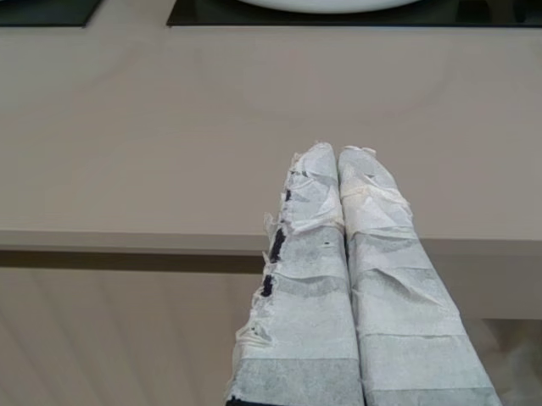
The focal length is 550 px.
Going straight from the counter at (x=86, y=132) to the point at (x=136, y=180) covers 6.8 centimetres.
From where the picture was taken, the counter at (x=86, y=132) is about 38.8 centimetres away.
Seen from the camera, of the point at (x=231, y=64) and the point at (x=118, y=309) the further one is the point at (x=231, y=64).
As the crow flies, the point at (x=108, y=347) to the point at (x=118, y=309) is 4.6 centimetres.
distance from the point at (x=231, y=64) to the point at (x=199, y=338) is roughly 21.9 centimetres
In the comparison between the point at (x=290, y=132) and the point at (x=267, y=64), the closer to the camera is the point at (x=290, y=132).
Seen from the camera, the point at (x=136, y=180) lies at a depth of 35.0 centimetres.
Measured from the camera, the point at (x=108, y=347) is 38.6 centimetres away.
